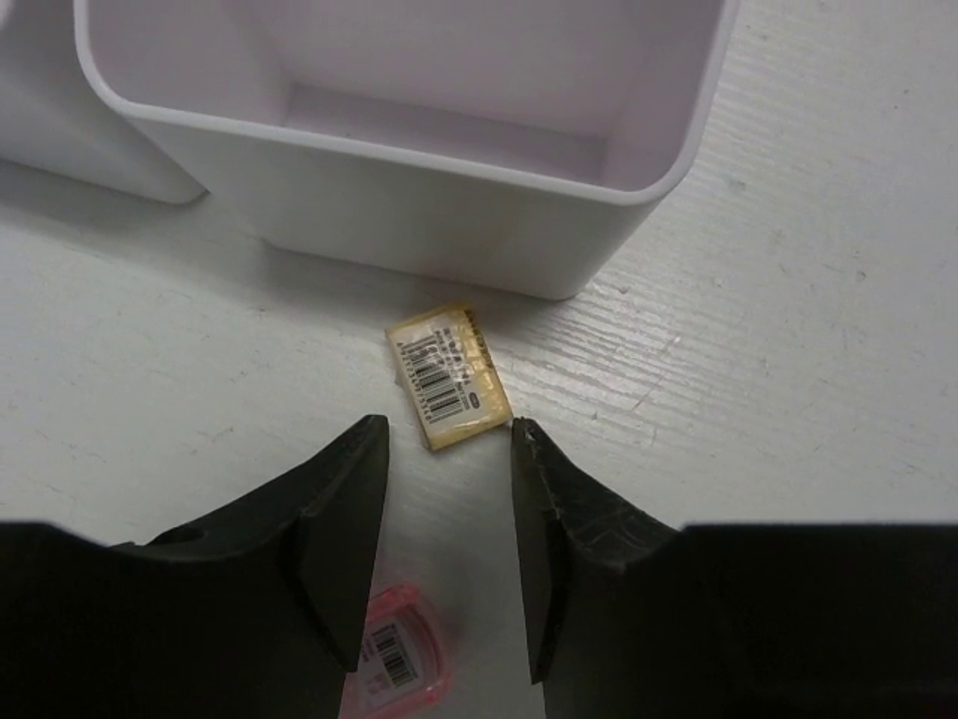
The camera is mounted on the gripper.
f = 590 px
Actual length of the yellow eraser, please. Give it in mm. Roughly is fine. It comes to about 31 mm.
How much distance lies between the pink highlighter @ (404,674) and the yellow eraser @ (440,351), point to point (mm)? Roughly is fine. Approximately 75 mm.
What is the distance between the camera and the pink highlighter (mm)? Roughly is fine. Somewhere near 133 mm.
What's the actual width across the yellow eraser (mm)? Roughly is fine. About 21 mm across.
